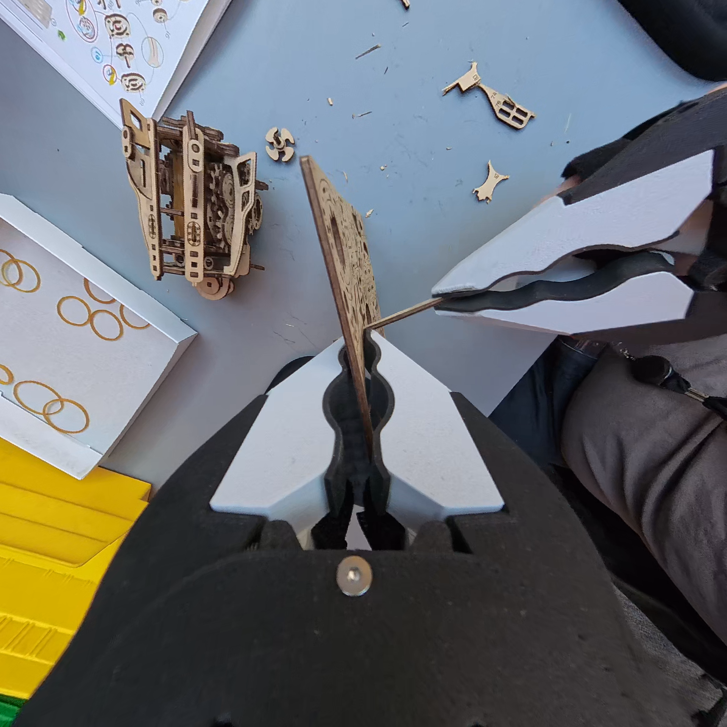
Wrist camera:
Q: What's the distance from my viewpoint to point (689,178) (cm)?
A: 10.4
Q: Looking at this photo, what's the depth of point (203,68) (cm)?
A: 21.4
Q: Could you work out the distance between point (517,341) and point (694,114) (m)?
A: 0.202
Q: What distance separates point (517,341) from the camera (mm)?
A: 285
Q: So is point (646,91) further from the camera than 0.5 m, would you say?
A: No.
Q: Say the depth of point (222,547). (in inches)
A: 2.3
